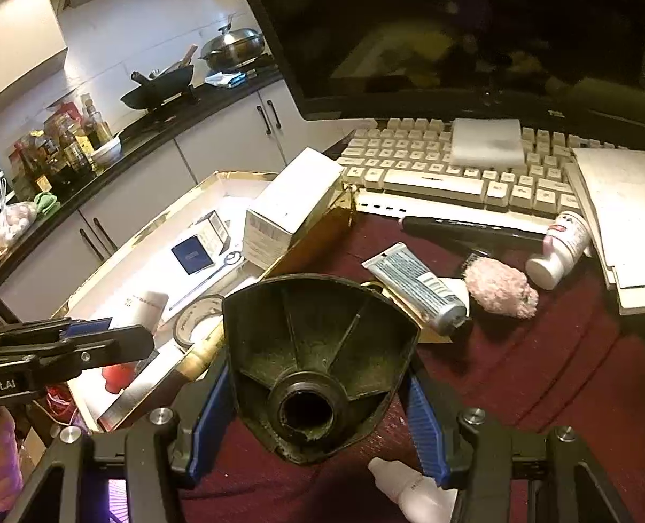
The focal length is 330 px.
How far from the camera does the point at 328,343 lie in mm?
97

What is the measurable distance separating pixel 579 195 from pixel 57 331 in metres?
0.41

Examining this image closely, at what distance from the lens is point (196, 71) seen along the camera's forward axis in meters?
1.25

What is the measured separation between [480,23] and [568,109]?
0.13m

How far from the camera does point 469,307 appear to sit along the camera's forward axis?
218 mm

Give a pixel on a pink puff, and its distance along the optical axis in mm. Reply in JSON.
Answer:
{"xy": [500, 289], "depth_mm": 181}

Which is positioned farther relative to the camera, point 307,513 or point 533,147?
point 533,147

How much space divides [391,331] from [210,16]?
6.022 feet

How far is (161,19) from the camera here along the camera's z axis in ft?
3.63

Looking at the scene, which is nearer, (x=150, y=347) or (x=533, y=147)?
(x=150, y=347)

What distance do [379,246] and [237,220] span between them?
7.55 inches

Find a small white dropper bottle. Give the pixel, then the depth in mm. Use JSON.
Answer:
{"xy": [415, 494], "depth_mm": 122}

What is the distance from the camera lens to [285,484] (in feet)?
0.53

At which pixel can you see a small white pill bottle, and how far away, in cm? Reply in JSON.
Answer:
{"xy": [560, 252], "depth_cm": 19.3}

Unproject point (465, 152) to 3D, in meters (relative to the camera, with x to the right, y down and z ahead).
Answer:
(0.142, -0.109, 0.294)

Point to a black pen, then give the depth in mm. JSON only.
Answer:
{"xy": [472, 230], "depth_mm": 239}

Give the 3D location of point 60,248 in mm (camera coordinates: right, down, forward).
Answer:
(-776, -42, 750)

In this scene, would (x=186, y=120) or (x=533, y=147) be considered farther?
(x=186, y=120)

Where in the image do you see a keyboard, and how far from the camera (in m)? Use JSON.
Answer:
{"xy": [456, 171], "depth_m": 0.300}

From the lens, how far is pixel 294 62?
396 millimetres

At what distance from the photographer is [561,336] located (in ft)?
0.58

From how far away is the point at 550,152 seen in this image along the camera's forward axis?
0.27 meters

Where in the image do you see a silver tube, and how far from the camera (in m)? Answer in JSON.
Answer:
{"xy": [421, 286], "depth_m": 0.205}
